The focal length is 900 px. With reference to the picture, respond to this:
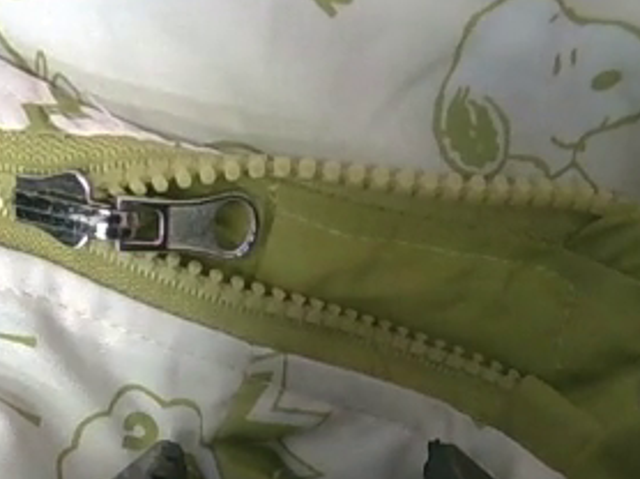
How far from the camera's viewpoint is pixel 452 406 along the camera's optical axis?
13.7 cm

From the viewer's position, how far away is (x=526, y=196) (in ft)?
0.429

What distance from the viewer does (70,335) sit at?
13.7 cm

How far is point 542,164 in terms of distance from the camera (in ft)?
0.436

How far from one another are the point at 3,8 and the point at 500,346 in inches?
3.47

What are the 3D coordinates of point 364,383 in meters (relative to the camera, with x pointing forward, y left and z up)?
(0.138, -0.007, -0.022)

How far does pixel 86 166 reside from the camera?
13.1cm

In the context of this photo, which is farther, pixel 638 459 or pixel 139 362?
pixel 139 362

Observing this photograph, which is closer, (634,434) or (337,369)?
(634,434)

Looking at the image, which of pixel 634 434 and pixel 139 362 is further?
pixel 139 362

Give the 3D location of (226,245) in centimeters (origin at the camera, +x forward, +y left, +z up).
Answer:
(13.4, 1.4, -0.1)

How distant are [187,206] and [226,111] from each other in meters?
0.015

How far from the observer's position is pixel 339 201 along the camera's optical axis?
0.132 metres

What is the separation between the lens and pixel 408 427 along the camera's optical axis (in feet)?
0.456

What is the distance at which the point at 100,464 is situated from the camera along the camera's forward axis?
135mm

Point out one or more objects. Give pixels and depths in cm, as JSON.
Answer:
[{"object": "slider", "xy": [93, 215], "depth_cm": 13.0}]
